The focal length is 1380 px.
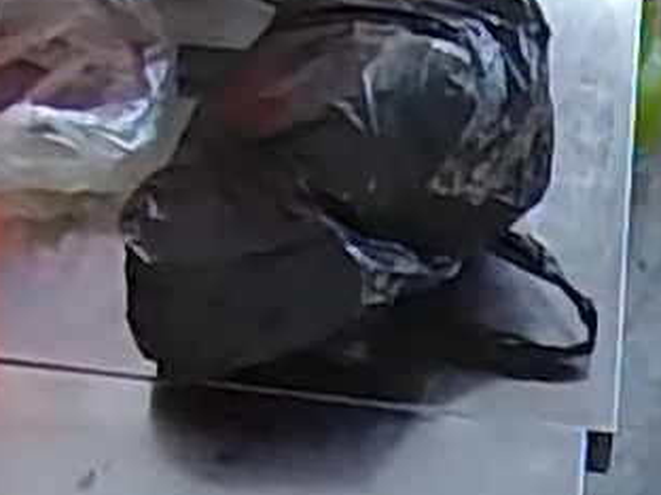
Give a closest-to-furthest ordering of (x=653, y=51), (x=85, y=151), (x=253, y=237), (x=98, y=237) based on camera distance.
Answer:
(x=253, y=237)
(x=85, y=151)
(x=98, y=237)
(x=653, y=51)

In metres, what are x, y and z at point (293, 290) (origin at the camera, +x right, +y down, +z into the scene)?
(-0.017, 0.020, 0.631)

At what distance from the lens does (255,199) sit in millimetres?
653

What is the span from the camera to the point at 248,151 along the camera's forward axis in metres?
0.667

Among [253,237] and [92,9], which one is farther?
[92,9]

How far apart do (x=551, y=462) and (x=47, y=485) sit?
0.237 meters

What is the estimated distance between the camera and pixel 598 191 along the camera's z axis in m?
0.772

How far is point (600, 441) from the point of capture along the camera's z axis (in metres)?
0.671

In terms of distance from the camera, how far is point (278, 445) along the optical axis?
2.199 ft

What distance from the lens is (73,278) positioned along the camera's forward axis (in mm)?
785

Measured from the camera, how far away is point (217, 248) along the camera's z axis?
2.126 feet

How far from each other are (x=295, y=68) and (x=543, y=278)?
169 mm

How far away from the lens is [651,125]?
1.812 m

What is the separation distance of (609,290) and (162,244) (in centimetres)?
23.0

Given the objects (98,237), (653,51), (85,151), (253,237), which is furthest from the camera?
(653,51)

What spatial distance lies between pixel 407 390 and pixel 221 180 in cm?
14.0

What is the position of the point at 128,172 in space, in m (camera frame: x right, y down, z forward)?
(-0.105, -0.039, 0.723)

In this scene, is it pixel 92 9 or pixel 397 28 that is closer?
pixel 397 28

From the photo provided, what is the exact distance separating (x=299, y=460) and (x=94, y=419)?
10.3 centimetres

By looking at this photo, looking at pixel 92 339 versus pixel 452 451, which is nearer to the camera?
pixel 452 451

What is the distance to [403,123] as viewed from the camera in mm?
657

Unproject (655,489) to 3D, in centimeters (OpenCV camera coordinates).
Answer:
(35.6, 26.5, 150.9)

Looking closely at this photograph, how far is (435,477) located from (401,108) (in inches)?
6.93
